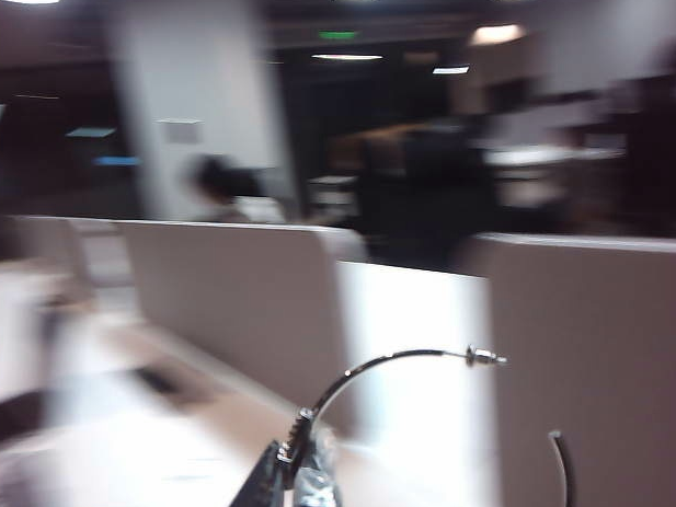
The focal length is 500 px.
So how far away from us is the spot at pixel <364, 108> in this picture?
418 centimetres.
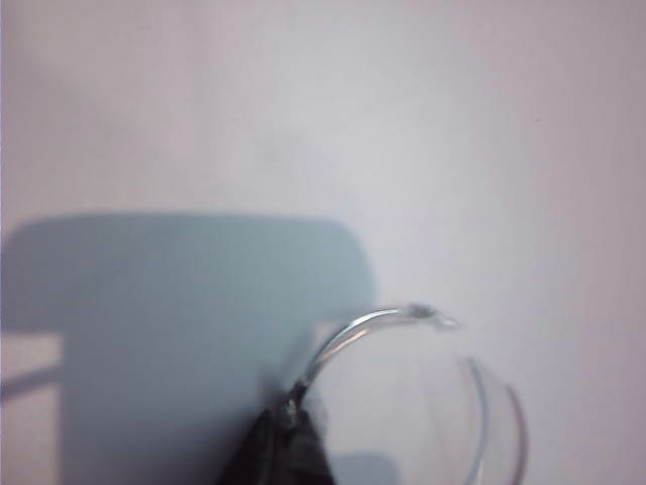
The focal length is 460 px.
So how far away from us is the earring located at <404, 345> in this picture?
11 centimetres.
